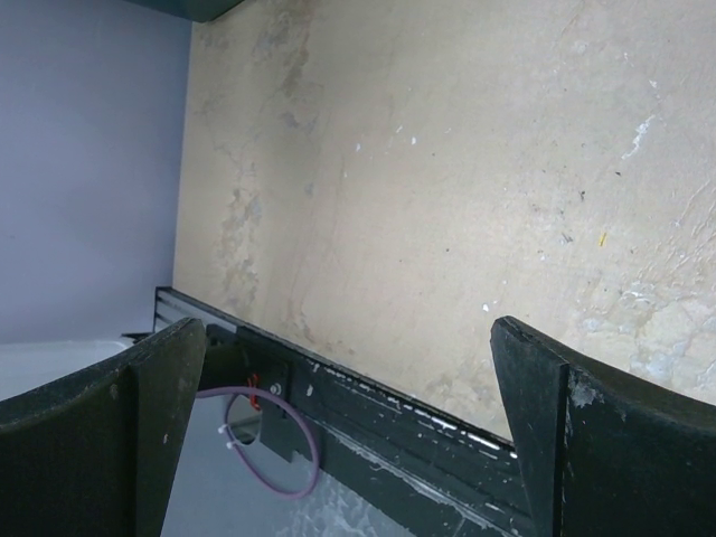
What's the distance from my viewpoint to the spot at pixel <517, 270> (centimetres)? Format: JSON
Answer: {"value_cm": 36.9}
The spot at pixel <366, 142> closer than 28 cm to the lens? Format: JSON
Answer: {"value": false}
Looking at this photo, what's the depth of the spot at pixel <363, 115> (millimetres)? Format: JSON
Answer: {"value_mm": 486}
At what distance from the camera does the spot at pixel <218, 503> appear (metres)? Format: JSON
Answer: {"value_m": 0.679}
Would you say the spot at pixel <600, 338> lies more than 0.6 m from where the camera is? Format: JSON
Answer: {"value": false}
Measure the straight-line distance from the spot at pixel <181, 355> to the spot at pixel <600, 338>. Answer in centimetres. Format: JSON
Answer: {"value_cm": 29.0}
